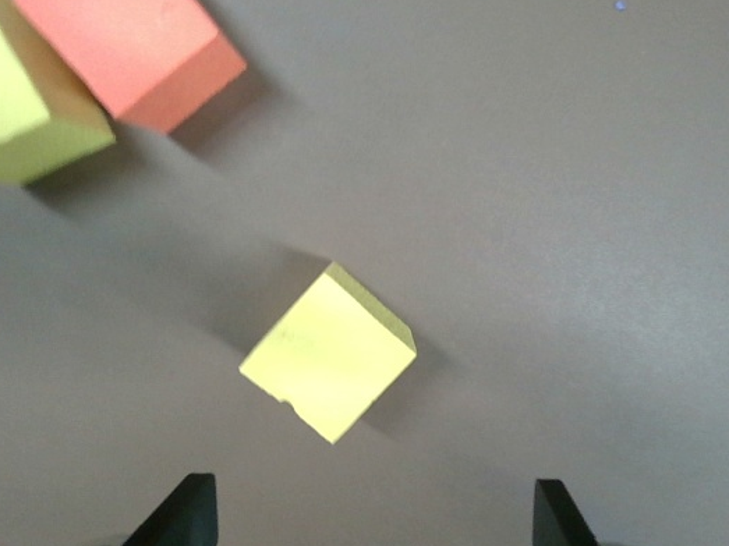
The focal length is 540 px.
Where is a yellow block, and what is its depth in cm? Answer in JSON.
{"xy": [336, 351], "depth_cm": 25.8}
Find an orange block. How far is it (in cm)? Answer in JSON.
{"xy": [121, 21], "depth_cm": 22.7}
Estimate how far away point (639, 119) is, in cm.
30.7
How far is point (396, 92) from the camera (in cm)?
29.6
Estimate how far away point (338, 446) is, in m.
0.33
